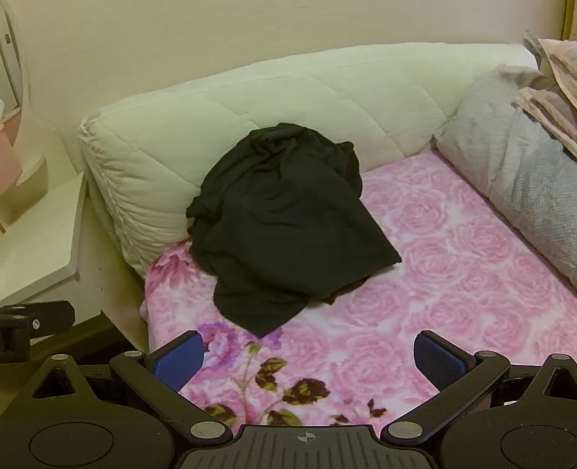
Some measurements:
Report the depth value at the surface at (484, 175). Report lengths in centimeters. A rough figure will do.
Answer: Somewhere near 56 cm.
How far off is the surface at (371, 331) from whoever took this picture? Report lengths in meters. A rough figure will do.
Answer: Approximately 0.47 m.
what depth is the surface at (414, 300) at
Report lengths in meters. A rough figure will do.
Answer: Close to 0.48 m.
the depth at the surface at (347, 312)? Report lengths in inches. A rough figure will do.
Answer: That's 20 in.
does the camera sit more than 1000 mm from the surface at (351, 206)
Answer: no
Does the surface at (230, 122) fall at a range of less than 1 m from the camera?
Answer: yes
